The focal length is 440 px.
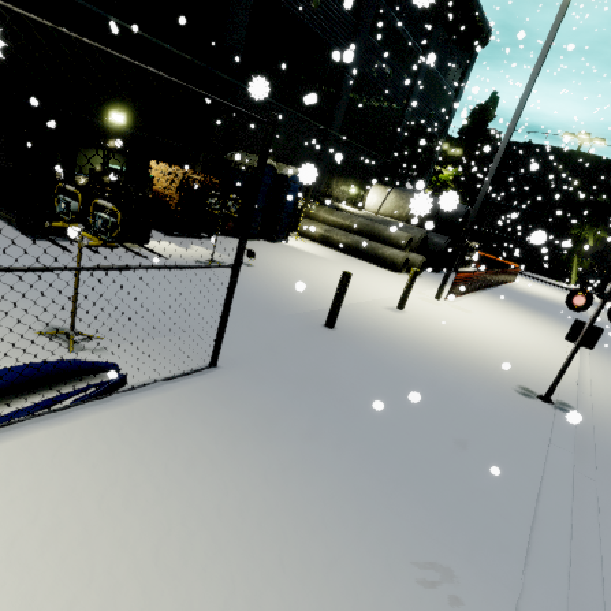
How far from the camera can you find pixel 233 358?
20.2 ft

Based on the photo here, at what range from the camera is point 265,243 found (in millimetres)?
17733

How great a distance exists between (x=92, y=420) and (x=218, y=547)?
5.86ft

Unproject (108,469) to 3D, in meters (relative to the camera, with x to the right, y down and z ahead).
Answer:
(-1.62, 1.35, 3.34)

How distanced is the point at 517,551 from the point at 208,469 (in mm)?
2964

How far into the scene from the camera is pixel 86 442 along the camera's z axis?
11.7ft

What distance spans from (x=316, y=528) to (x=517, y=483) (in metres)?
3.02

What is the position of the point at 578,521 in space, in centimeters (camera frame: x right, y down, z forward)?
(323, 259, 518)

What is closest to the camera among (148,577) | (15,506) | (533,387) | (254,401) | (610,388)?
(148,577)

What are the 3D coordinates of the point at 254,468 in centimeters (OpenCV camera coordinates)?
(-48, 154, 395)

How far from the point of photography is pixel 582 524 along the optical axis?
5.16 m

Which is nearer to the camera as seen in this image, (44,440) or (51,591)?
(51,591)

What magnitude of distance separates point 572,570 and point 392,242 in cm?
1771

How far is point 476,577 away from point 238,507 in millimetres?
2052

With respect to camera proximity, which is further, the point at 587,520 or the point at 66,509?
the point at 587,520

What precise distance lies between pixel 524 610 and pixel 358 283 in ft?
41.2

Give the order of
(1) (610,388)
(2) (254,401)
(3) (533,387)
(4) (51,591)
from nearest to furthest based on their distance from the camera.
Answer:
(4) (51,591), (2) (254,401), (3) (533,387), (1) (610,388)

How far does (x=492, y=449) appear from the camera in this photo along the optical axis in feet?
19.3

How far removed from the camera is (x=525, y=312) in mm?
19579

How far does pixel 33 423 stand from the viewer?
142 inches

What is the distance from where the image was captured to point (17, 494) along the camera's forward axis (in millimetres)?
2845

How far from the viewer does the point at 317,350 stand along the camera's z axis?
752cm

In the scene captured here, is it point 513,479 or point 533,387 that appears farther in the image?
point 533,387
